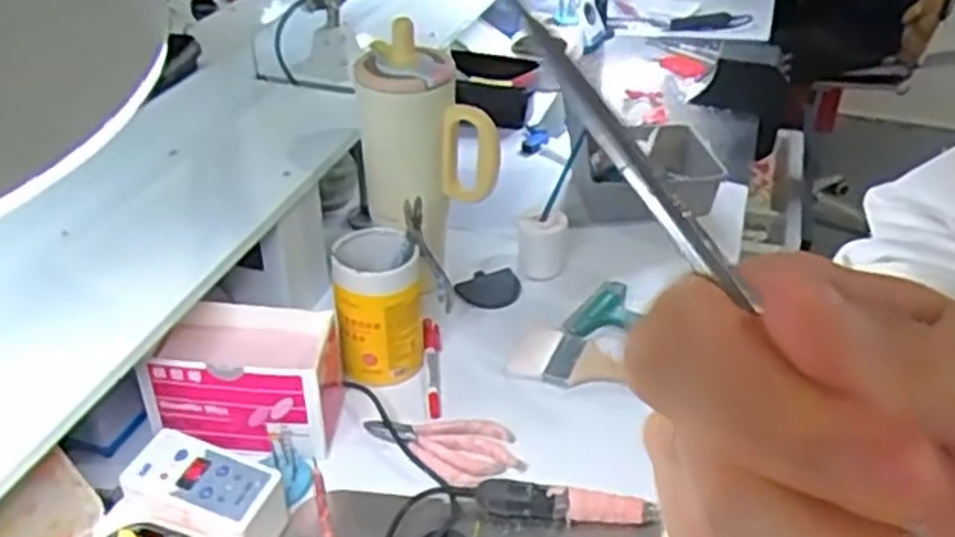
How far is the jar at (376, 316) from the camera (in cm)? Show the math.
Edge pixels: (371, 227), (387, 386)
Real span ≈ 15.5 cm
Apparent span = sqrt((387 - 371)^2 + (386 - 227)^2) = 160 px
Focal length ≈ 850 px
Depth = focal length * real span / apparent span = 850 * 15.5 / 160 = 82.3 cm
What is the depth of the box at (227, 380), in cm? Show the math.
Edge pixels: (137, 377), (343, 377)
Real span ≈ 18.3 cm
Apparent span = 343 - 137 = 206 px
Depth = focal length * real span / apparent span = 850 * 18.3 / 206 = 75.5 cm
